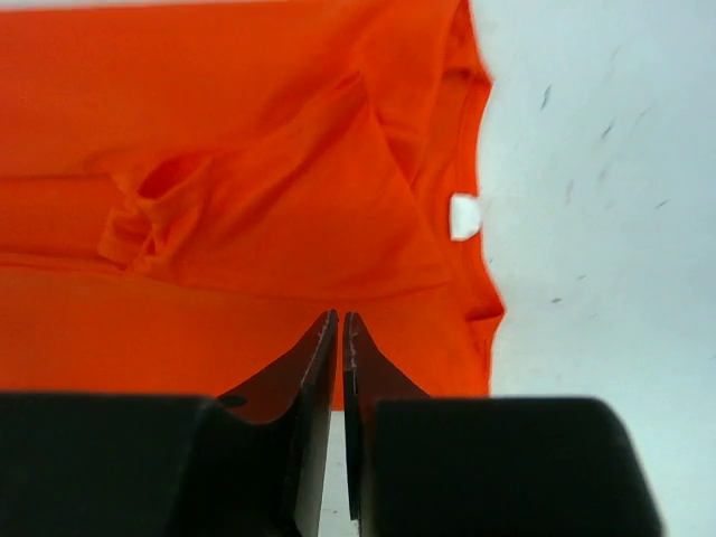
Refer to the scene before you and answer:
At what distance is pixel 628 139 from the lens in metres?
0.279

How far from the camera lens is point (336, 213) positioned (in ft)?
0.868

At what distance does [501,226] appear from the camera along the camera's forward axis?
0.917 ft

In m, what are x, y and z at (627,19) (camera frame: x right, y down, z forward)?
(0.168, -0.160, 0.270)

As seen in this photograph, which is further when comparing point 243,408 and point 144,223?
point 144,223

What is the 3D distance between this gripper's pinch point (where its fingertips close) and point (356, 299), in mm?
125

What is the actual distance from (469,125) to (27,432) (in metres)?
0.273

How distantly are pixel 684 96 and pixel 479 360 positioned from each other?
0.704ft

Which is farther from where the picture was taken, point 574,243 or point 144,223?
point 574,243

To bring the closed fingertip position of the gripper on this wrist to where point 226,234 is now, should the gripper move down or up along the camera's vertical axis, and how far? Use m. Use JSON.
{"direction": "up", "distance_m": 0.041}

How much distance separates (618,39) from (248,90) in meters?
0.231

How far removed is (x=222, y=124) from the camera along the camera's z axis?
0.834 feet

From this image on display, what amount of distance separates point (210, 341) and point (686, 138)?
33.1cm

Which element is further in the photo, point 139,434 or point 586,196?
point 586,196

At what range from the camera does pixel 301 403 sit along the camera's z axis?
0.076 meters

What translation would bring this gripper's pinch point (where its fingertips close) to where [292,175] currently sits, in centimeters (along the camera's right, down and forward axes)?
(-3.3, -7.6, 11.0)

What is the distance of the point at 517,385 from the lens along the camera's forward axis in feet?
0.960

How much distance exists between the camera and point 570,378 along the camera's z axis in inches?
11.59

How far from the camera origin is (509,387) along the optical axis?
0.959 feet

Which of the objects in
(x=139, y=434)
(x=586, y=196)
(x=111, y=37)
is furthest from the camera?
(x=586, y=196)

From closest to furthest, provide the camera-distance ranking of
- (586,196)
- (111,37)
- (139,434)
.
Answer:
(139,434) → (111,37) → (586,196)

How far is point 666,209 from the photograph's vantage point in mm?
286

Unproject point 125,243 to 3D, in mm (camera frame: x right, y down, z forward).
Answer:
(-138, -19, 259)

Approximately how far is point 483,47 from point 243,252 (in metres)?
0.193

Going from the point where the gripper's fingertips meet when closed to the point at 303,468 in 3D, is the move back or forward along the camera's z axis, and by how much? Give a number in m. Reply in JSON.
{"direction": "back", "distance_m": 0.096}

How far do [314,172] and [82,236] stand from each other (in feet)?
0.467

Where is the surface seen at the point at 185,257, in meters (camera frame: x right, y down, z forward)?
(-0.104, -0.010, 0.263)
